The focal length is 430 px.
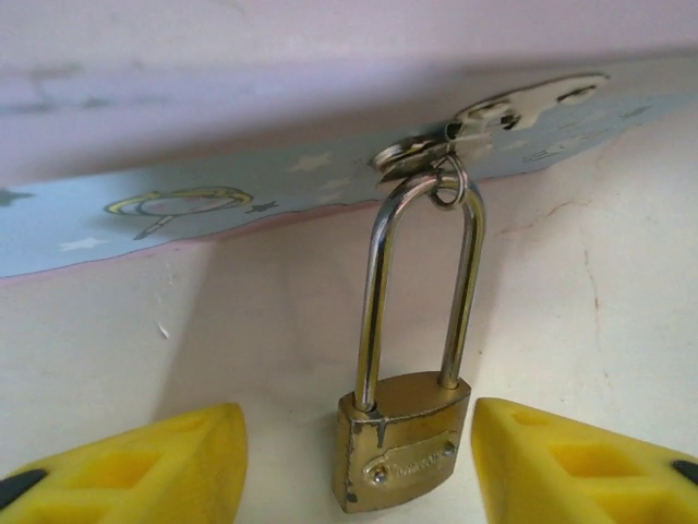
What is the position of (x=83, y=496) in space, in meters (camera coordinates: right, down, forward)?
(-0.036, 0.032, 0.058)

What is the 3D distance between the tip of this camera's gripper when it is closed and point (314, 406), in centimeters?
1.3

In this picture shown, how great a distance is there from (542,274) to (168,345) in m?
0.110

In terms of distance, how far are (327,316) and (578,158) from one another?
0.109 m

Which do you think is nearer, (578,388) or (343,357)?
(343,357)

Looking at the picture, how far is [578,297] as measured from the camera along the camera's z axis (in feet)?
0.461

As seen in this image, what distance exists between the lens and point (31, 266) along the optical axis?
0.079 m

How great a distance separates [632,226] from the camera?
157 millimetres

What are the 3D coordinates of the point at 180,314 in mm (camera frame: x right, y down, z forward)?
(-37, 12, 94)

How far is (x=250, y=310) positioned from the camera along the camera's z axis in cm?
10.0

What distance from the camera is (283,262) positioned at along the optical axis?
0.104 metres

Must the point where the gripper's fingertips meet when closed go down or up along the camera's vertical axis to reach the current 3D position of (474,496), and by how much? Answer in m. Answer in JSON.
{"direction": "down", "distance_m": 0.029}

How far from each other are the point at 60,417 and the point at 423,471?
74 mm

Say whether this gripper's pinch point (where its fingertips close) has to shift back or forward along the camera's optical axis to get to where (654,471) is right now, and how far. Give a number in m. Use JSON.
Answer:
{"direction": "back", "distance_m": 0.033}

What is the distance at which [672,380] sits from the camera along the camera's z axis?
0.500ft

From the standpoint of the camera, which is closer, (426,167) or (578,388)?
(426,167)

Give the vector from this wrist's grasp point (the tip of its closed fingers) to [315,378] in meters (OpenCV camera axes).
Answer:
(-0.010, -0.007, 0.010)

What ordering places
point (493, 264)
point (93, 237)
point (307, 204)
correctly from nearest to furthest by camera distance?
1. point (93, 237)
2. point (307, 204)
3. point (493, 264)

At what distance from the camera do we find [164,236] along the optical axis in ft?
0.279

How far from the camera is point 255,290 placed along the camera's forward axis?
101 millimetres

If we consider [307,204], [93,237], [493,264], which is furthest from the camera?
[493,264]

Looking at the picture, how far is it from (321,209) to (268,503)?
0.221ft

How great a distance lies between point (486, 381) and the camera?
0.122 metres

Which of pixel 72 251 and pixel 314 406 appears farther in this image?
pixel 314 406

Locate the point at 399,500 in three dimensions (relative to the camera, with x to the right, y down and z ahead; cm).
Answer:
(1.1, 5.2, 9.2)

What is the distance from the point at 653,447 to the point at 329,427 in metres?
0.065
